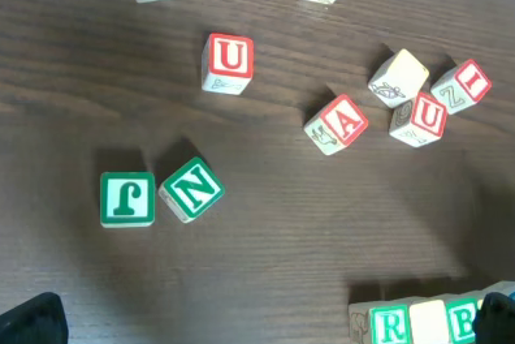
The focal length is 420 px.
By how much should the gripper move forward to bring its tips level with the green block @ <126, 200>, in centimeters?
14 cm.
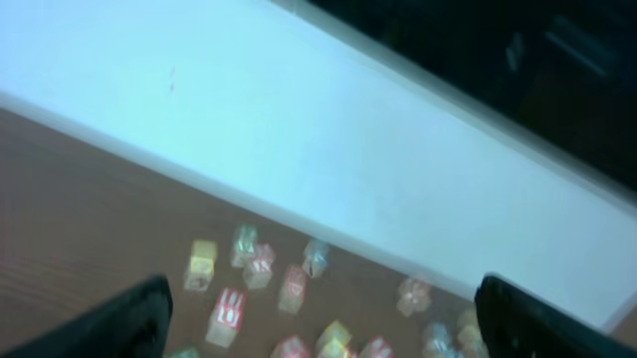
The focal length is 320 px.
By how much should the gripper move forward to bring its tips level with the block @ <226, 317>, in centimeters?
19 cm.
